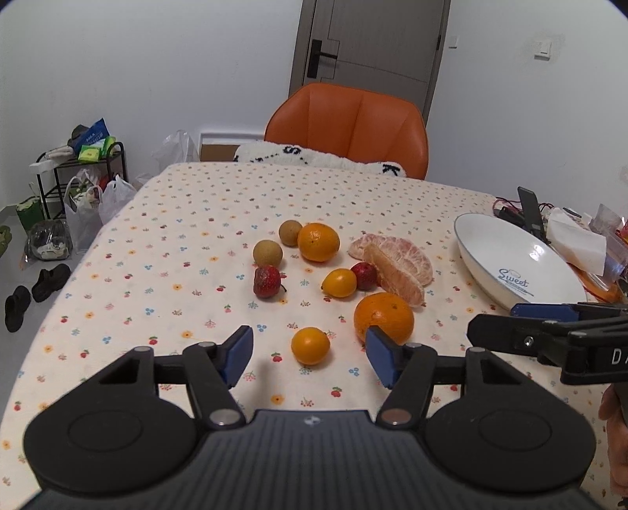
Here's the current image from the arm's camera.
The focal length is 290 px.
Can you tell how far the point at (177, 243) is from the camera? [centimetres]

About 27.5 cm from the camera.

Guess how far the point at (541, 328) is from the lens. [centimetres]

About 9.9 cm.

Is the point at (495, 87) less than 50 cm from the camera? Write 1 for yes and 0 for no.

0

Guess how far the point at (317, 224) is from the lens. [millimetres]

Looks like 274 mm.

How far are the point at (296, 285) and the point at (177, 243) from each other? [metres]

Close to 0.131 m.

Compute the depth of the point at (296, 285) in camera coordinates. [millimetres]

It's 251 mm away.

